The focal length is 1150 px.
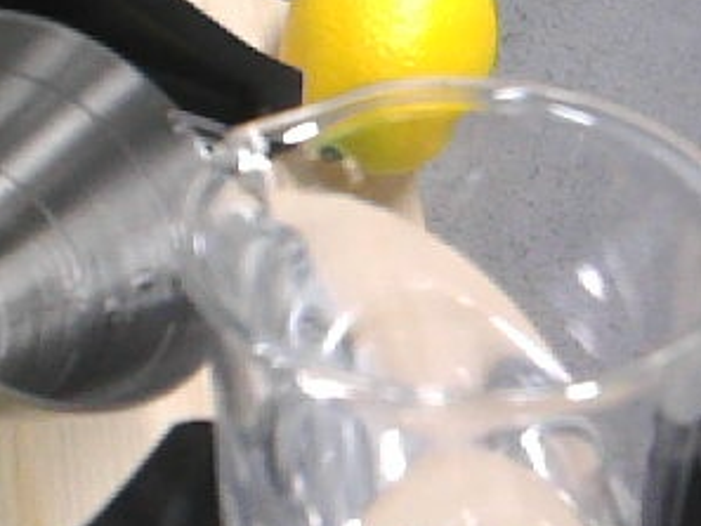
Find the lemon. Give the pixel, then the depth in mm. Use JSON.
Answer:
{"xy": [385, 41], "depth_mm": 325}

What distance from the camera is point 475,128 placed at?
120mm

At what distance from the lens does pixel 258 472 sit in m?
0.099

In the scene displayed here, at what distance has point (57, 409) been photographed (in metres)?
0.126

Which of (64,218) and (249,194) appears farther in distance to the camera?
(64,218)

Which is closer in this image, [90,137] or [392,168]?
[392,168]

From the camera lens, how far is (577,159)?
0.117 metres

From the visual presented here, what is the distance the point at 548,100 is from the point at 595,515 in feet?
0.199

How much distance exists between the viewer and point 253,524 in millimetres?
103

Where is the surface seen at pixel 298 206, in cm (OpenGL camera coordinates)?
(-0.5, 0.6, -12.0)

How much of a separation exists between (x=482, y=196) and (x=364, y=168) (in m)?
0.013

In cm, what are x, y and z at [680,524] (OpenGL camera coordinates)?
(3.1, -2.5, -10.8)

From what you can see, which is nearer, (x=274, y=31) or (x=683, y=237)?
(x=683, y=237)

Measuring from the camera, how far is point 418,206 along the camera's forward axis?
0.126 m

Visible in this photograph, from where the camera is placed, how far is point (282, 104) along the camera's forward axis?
0.214 metres

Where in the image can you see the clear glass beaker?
[463, 432]

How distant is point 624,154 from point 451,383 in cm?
3.1

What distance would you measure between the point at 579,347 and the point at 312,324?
2.9 cm

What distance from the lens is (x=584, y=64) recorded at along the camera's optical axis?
0.554m
